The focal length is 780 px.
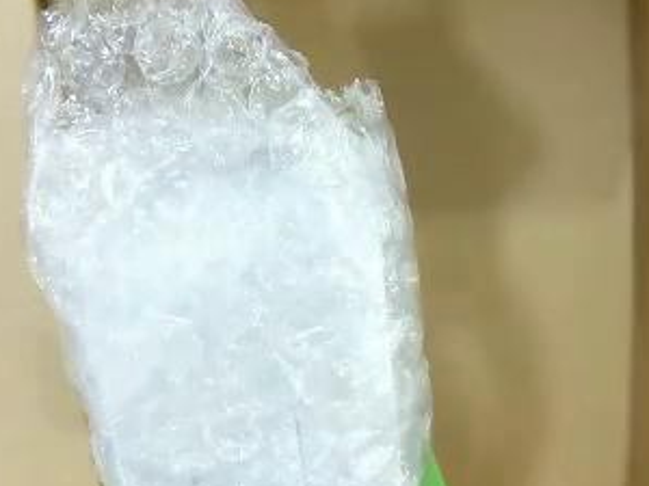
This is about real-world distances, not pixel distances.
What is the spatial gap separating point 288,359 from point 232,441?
0.015 meters

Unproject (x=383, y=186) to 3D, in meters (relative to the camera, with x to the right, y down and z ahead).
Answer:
(0.008, -0.008, 0.111)

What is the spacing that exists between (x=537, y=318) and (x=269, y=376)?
7.68 inches

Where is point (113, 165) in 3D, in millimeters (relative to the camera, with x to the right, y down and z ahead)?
(-29, -11, 105)

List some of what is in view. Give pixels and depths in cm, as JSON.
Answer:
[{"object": "wrapped clock", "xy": [221, 366], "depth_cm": 11.1}]

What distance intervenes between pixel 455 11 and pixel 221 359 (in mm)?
195

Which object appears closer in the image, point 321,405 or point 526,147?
point 321,405

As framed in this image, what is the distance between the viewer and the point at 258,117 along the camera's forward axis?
0.344 ft

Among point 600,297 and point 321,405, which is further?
point 600,297

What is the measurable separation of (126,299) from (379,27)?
0.189m

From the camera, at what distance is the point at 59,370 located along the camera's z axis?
21.1cm

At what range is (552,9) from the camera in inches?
10.42

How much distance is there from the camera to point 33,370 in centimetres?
21.5

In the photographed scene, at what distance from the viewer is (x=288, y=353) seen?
11.2 cm

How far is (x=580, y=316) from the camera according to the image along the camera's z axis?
28.5cm

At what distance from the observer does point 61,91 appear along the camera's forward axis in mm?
106

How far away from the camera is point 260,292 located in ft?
0.358

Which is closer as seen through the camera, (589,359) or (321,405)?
(321,405)
